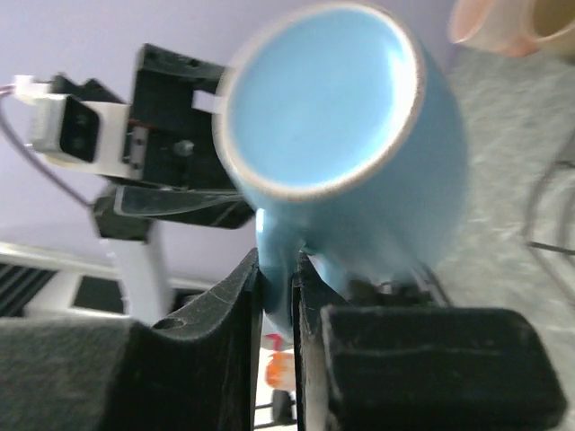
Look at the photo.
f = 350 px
> Is the separation between point (216, 34) and the camera under 28 cm? Return JSON.
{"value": false}
> Distance of point (93, 342) from camera < 5 cm? Return JSON.
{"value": true}
> what is the distance from camera to point (212, 207) minus the distance to point (283, 215)
[centimetres] Roughly is fine. Return JSON.
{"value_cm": 18}
> Tell me the distance from the viewpoint to point (357, 168). [centimetres] Roughly is fine. Return JSON.
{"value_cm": 10}
> What's the range from the camera to point (279, 258) (centimetres)? Roughly is fine. Return JSON.
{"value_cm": 11}
> Judge whether point (262, 177) lies more than 6 cm away from the camera. Return JSON.
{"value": true}
> how far point (357, 168) from point (93, 342)
[centimetres] Roughly is fine. Return JSON.
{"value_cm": 8}
